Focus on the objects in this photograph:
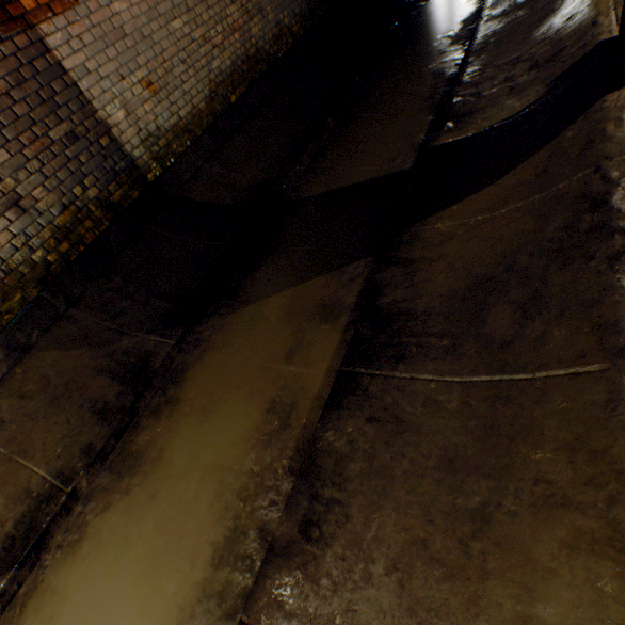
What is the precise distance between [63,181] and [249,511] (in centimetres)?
366

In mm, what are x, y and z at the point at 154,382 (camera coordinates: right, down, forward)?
(-1318, 589, 2863)

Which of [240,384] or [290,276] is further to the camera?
[290,276]

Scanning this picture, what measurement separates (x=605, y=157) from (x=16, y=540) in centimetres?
424

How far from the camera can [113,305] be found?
352 centimetres

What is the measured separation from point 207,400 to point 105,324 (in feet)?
5.23

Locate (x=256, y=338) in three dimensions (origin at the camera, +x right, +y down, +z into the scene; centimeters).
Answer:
(-45, 22, 276)

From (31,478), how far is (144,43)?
4698 mm

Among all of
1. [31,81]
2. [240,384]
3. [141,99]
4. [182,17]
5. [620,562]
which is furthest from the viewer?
[182,17]

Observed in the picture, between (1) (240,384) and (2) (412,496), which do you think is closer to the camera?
(2) (412,496)

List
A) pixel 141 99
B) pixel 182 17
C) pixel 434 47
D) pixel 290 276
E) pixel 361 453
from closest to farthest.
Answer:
pixel 361 453
pixel 290 276
pixel 141 99
pixel 182 17
pixel 434 47

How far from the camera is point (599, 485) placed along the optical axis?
39.1 inches

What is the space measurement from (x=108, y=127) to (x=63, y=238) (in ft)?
4.43

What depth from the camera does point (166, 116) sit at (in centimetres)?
446

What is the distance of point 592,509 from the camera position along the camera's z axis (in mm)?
974

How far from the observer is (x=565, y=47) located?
2.94m

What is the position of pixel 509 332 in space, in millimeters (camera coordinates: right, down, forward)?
(938, 97, 1599)

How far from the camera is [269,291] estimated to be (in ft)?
10.2

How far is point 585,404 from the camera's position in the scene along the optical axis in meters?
1.16

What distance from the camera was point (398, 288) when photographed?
7.47 ft

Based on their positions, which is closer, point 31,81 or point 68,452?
point 68,452

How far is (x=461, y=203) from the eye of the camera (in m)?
2.52

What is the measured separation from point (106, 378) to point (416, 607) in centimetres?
288
